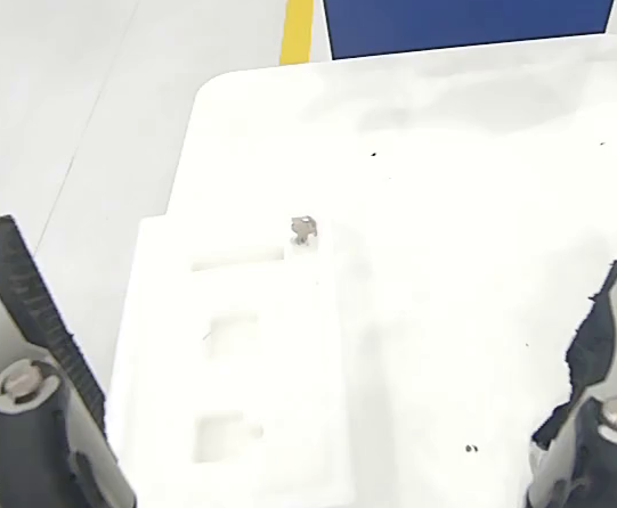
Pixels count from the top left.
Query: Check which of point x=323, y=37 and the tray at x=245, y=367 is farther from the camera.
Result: Point x=323, y=37
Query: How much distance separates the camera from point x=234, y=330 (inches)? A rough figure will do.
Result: 19 inches
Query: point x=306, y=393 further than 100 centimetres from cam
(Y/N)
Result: N
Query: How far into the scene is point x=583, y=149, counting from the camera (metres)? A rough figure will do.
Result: 0.59 metres
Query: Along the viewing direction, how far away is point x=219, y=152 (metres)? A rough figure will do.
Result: 0.68 metres
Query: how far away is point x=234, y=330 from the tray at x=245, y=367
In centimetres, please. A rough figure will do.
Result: 4 centimetres
